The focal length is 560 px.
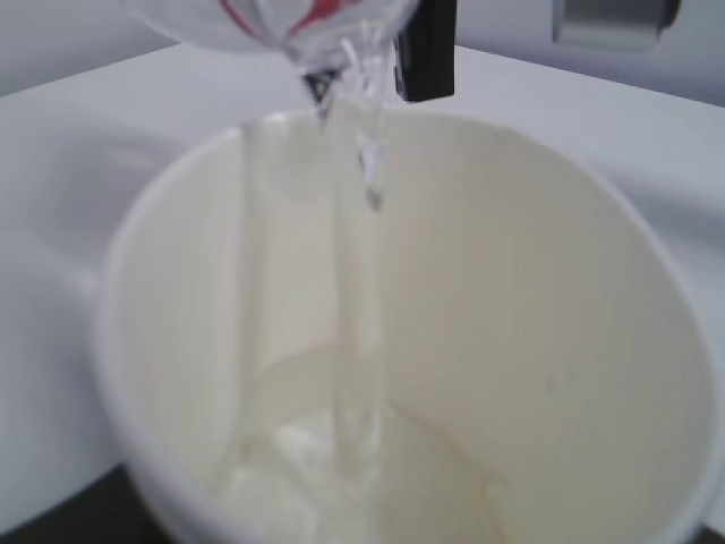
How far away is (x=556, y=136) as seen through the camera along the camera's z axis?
41.7cm

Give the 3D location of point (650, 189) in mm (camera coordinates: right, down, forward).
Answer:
(184, -41, 359)

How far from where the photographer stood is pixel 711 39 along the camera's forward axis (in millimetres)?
507

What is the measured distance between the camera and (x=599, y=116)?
462 mm

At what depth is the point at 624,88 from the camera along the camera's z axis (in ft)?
1.742

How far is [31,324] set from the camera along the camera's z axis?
0.703 ft

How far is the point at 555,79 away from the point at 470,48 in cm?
12.7

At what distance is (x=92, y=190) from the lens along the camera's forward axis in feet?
0.966

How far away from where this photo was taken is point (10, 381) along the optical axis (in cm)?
19.2

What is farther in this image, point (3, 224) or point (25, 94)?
point (25, 94)

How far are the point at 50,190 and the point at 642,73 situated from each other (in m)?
0.529

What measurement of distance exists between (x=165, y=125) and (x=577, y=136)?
29.5cm

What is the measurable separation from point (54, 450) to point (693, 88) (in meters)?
0.587

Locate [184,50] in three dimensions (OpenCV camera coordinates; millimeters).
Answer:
(-157, -179, 495)

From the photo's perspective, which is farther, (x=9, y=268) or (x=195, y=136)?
(x=195, y=136)

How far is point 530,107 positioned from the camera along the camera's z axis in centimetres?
46.5

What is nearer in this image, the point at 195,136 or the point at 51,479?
the point at 51,479
